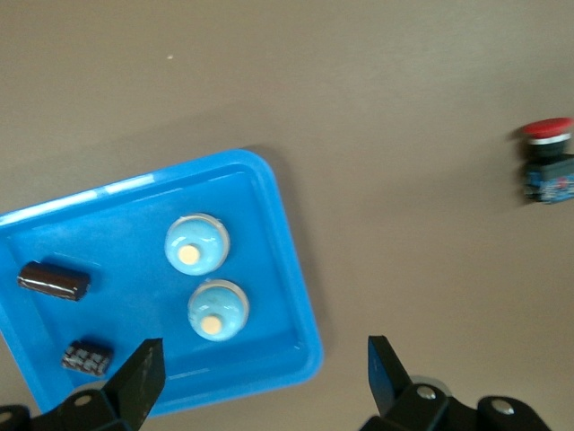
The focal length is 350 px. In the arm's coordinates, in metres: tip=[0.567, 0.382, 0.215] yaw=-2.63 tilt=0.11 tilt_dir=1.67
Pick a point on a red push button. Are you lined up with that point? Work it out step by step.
Red push button: at (546, 162)
Where the gripper would land: (284, 236)
Gap right in the image: about 0.255 m
Gap up in the image: about 0.072 m
Image right, in the arm's axes = (cos(yaw), sin(yaw)) = (cos(-2.63), sin(-2.63)) = (-0.872, -0.490)
Image up, in the arm's axes = (-sin(yaw), cos(yaw)) = (0.490, -0.872)
Move = gap right * image right + gap up * image up = 0.255 * (-0.872, -0.490) + 0.072 * (0.490, -0.872) = (-0.187, -0.188) m
Target = tip + move = (0.567, 0.382) + (-0.187, -0.188) = (0.380, 0.194) m
Distance to move = sqrt((-0.187)^2 + (-0.188)^2) = 0.265 m
Lined up (within 0.02 m)? 0.265 >= 0.02, so no
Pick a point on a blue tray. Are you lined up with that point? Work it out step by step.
Blue tray: at (117, 233)
Where the gripper would land: (284, 236)
Gap right in the image: about -0.184 m
Gap up in the image: about -0.002 m
Image right, in the arm's axes = (cos(yaw), sin(yaw)) = (cos(-2.63), sin(-2.63)) = (-0.872, -0.490)
Image up, in the arm's axes = (-sin(yaw), cos(yaw)) = (0.490, -0.872)
Move = gap right * image right + gap up * image up = -0.184 * (-0.872, -0.490) + (-0.002) * (0.490, -0.872) = (0.159, 0.092) m
Target = tip + move = (0.567, 0.382) + (0.159, 0.092) = (0.726, 0.474) m
Distance to move = sqrt(0.159^2 + 0.092^2) = 0.184 m
Lined up (within 0.02 m)? 0.184 >= 0.02, so no
